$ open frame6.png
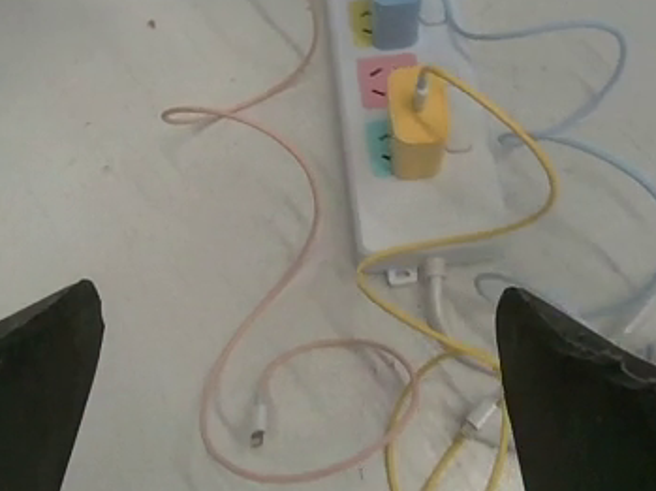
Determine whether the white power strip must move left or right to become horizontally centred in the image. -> left
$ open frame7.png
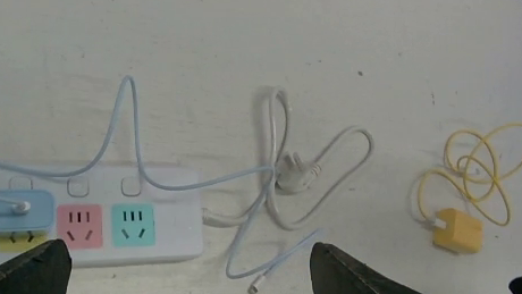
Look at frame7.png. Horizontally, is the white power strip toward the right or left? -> left
